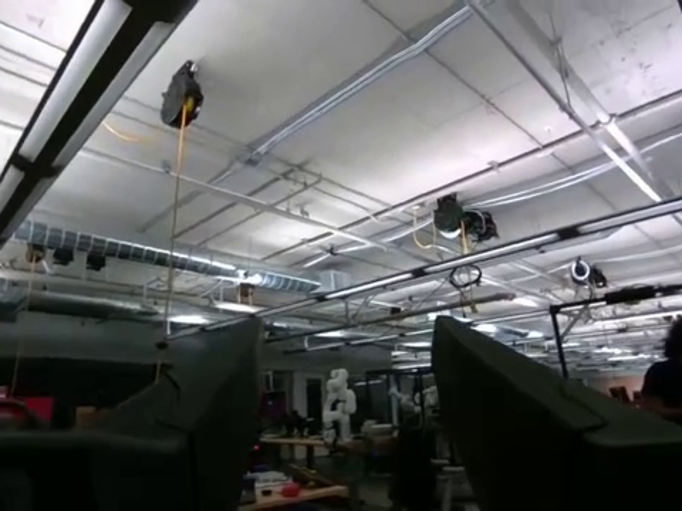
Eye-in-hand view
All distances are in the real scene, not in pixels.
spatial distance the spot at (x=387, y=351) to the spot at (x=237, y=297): 5.9 ft.
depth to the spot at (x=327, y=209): 12.1 ft.
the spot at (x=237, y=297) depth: 16.0 ft.
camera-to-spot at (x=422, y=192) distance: 11.5 ft.
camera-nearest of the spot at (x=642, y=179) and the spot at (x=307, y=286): The spot at (x=642, y=179).
